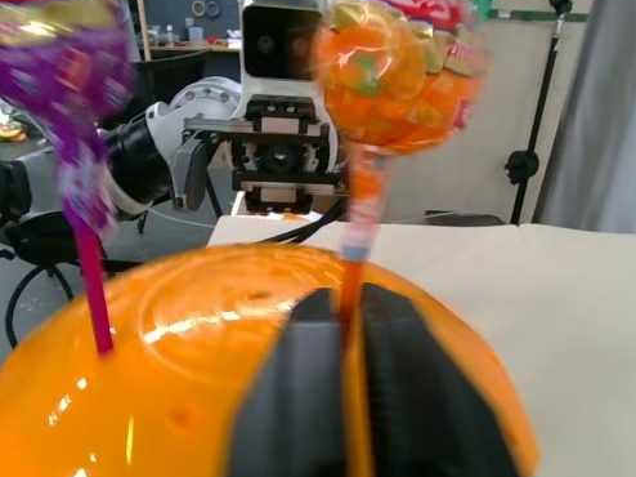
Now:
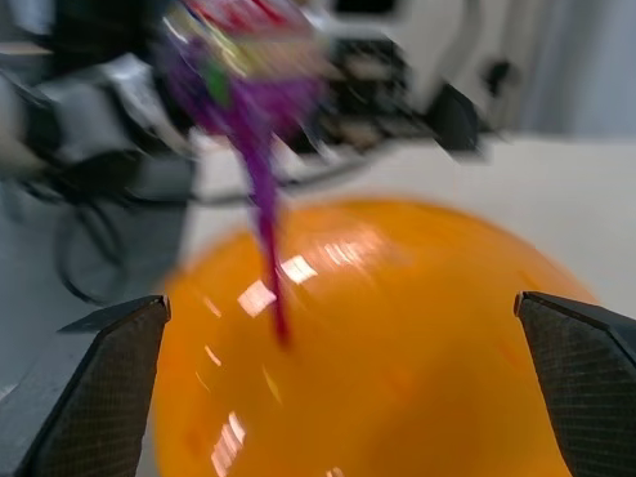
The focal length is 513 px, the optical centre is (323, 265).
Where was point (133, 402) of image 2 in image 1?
on the gripper
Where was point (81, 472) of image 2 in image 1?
on the gripper
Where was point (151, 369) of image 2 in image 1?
on the gripper
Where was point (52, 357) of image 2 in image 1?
on the gripper
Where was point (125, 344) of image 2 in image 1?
on the gripper
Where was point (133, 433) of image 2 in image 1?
on the gripper
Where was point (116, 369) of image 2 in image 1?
on the gripper
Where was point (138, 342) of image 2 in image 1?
on the gripper
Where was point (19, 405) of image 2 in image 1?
on the gripper
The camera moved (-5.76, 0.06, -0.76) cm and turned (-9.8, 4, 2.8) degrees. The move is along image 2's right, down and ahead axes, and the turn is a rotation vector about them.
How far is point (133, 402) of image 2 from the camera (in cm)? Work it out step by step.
Match in image 1: it moves with the camera, so can't triangulate
Depth ~ 8.3 cm
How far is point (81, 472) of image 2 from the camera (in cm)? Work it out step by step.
Match in image 1: it moves with the camera, so can't triangulate
Depth ~ 6.5 cm
